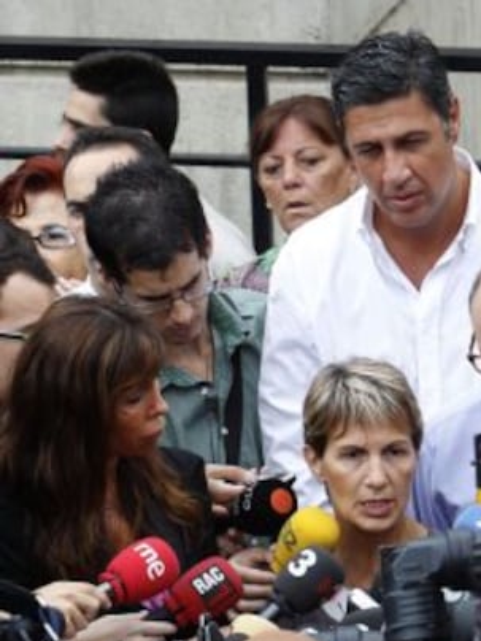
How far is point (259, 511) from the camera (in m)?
11.811
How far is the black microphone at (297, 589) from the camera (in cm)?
1054.0
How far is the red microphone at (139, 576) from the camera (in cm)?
1060.1
